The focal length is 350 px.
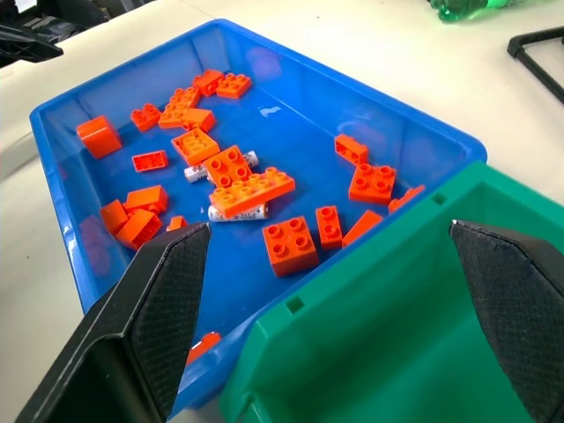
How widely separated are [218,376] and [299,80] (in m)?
0.254

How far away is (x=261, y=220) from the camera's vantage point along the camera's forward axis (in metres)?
0.266

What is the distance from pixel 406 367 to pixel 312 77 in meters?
0.225

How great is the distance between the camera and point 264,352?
13.7cm

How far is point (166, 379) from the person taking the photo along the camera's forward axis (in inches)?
2.64

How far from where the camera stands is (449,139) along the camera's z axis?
20.0 cm

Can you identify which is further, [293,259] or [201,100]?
[201,100]

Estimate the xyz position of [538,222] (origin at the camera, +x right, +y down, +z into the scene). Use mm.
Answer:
(110, 5, 147)

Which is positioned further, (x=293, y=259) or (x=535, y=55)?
(x=535, y=55)

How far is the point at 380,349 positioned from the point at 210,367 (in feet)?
0.304

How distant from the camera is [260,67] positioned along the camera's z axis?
36.1 centimetres

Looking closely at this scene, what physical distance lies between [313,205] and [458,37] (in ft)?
0.957

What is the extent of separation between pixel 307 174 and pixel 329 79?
0.249 ft

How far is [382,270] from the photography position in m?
0.155

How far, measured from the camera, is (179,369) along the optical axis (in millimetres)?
73

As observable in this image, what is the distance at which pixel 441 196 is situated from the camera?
6.43 inches

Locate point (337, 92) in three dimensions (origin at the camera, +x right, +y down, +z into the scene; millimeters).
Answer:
(45, -92, 270)

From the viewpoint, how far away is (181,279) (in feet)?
0.252

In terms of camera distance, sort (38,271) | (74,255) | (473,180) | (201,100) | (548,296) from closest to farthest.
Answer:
(548,296) < (473,180) < (74,255) < (38,271) < (201,100)

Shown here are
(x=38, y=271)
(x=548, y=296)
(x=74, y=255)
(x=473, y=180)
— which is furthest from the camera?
(x=38, y=271)

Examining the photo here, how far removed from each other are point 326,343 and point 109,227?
20.0 centimetres

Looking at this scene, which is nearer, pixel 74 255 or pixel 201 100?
pixel 74 255

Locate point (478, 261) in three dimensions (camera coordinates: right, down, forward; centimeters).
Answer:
(5.1, 1.3, 8.9)
